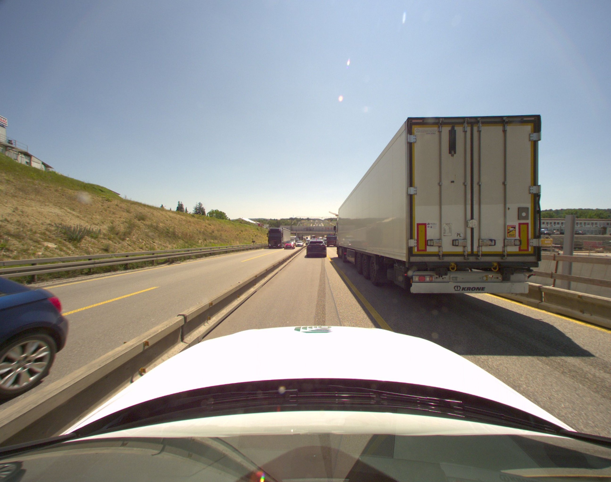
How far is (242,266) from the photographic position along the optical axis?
13.8m

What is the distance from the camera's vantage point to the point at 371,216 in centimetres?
749

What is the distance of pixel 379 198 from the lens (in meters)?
6.62

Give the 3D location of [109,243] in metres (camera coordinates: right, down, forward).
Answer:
(-13.99, 0.23, 15.94)

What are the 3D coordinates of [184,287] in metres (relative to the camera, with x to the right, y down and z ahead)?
(-4.11, 1.55, 7.48)

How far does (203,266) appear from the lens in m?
13.9

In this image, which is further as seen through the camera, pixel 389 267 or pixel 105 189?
pixel 105 189

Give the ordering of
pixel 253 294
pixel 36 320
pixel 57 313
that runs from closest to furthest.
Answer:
1. pixel 36 320
2. pixel 57 313
3. pixel 253 294

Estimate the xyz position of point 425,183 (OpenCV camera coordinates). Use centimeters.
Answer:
(194, -93, 385)

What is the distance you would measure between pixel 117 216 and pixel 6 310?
24.6m

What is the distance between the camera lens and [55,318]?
8.44 feet

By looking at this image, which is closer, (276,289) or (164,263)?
(276,289)

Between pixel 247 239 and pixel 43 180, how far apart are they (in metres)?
35.3

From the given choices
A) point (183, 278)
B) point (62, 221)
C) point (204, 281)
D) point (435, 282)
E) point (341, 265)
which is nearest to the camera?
point (435, 282)

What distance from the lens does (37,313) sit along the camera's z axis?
2.43 meters

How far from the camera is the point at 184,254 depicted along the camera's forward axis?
56.8ft

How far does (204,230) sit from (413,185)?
34697 millimetres

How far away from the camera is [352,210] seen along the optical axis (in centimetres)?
1137

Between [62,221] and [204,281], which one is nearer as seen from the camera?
[204,281]

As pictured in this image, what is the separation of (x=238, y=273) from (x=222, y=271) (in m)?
1.36

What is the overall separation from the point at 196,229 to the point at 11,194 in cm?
1991

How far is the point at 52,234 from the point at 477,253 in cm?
2098

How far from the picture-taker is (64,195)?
61.5ft
